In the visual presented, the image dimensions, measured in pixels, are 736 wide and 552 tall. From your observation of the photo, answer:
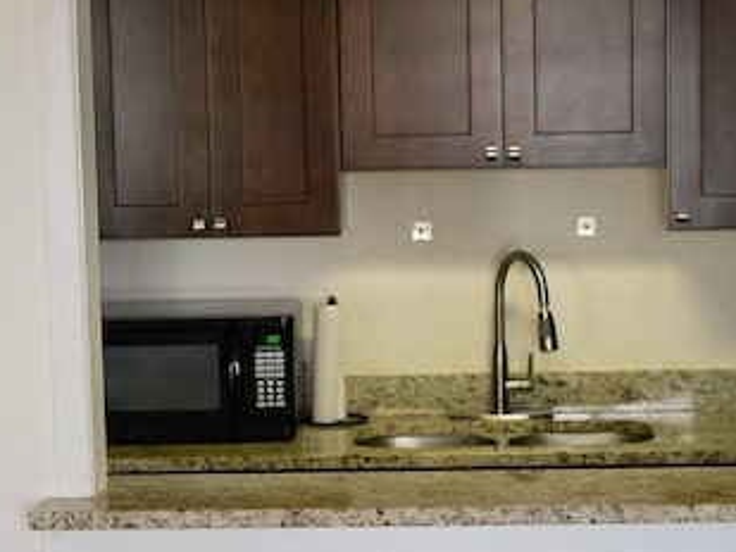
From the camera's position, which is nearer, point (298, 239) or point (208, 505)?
point (208, 505)

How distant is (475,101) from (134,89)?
857 mm

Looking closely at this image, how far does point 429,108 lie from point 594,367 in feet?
2.81

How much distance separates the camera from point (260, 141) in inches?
174

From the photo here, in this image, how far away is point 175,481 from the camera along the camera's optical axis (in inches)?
127

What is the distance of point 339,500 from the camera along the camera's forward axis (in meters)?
2.97

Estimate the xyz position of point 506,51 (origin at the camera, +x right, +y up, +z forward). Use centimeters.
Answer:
(34, 56, 438)

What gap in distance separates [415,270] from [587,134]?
2.12 ft

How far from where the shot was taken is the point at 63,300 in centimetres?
298

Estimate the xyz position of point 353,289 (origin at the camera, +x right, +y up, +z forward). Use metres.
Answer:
(-0.04, -0.04, 4.75)

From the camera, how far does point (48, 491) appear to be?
9.85 feet

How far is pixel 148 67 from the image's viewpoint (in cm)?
442

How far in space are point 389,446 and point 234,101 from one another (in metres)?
0.96

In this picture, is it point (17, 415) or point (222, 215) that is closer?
point (17, 415)

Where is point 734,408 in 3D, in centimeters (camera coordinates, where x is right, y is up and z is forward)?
(98, -35, 465)

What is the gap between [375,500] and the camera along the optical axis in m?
2.95

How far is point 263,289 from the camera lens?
15.6 feet

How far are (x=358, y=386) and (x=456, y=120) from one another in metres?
0.81

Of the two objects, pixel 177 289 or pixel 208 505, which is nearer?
pixel 208 505

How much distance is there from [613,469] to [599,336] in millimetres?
1096

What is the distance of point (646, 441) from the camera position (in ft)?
14.0
